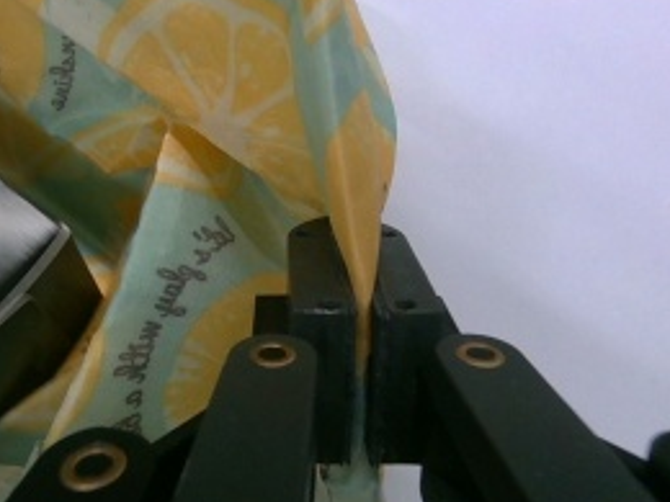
closer to camera: pixel (127, 122) or pixel (24, 333)? Use a full sentence.
Answer: Of pixel (127, 122) and pixel (24, 333), the one in front from the camera's view is pixel (24, 333).
At what distance from the camera does pixel (619, 88) appear (inches)? No need to be exact. Use a full sentence.
Answer: From the lens, pixel (619, 88) is about 9 inches away.
How far from the camera would you say pixel (403, 274) is (inches)? No need to be exact. Use a full sentence.
Answer: The depth of pixel (403, 274) is 3 inches.
